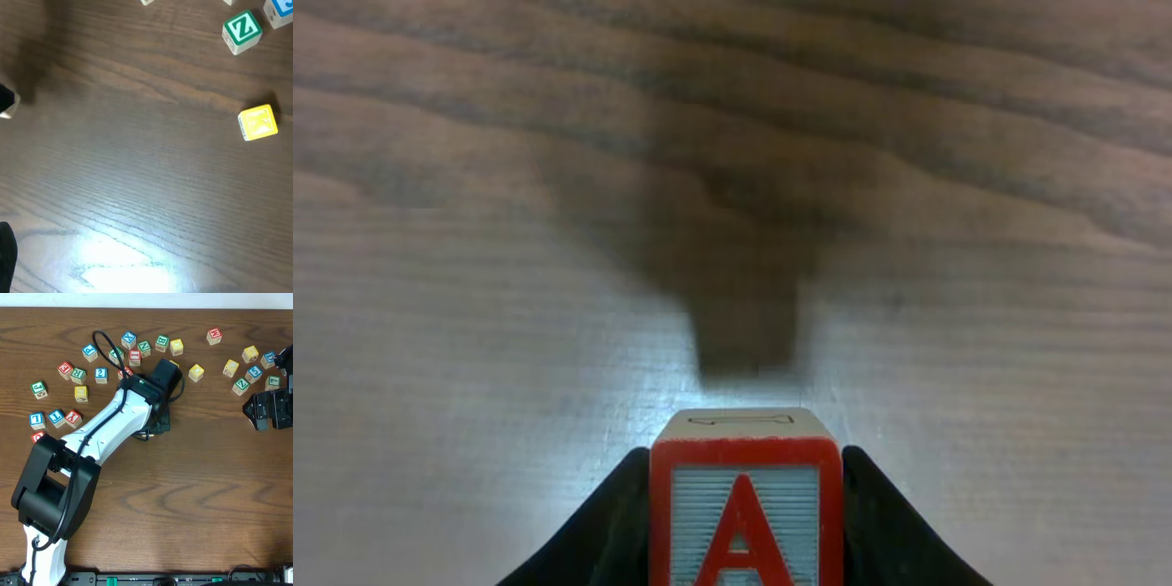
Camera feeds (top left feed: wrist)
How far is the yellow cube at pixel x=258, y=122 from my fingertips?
Approx. 0.224 m.
